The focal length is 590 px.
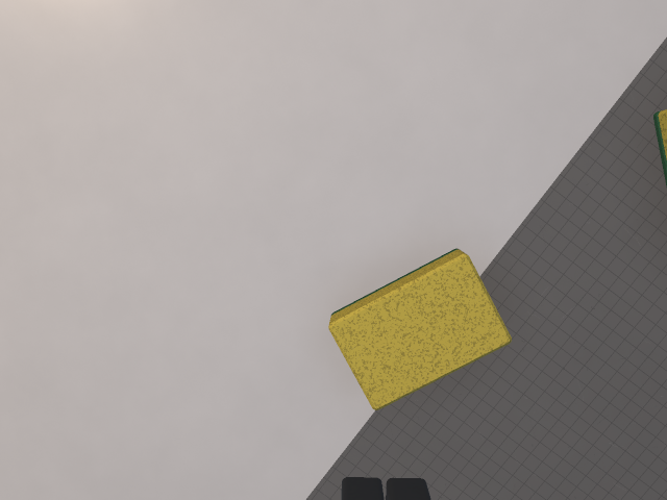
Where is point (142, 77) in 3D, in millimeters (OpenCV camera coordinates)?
(-134, -121, 417)

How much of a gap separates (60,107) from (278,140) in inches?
6.13

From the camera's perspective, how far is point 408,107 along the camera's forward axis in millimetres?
411

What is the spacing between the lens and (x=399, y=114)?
41.1 cm

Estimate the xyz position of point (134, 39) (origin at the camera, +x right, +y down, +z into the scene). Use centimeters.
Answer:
(-13.8, -14.7, 41.4)

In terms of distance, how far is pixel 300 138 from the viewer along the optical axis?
1.366 feet

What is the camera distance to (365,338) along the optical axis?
393 millimetres

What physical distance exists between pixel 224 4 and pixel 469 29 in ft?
0.555

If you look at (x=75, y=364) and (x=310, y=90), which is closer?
(x=310, y=90)

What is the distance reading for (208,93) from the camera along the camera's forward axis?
0.416 metres

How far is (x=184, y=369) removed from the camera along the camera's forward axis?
43.9cm

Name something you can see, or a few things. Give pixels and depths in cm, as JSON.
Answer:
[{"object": "sponge", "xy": [418, 328], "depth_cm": 39.1}]

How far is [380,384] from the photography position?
0.396 metres

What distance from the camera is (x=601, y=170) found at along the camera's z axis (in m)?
0.409

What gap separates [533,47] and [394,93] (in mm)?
99

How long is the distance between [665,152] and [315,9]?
0.258m

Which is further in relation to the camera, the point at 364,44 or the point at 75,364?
the point at 75,364
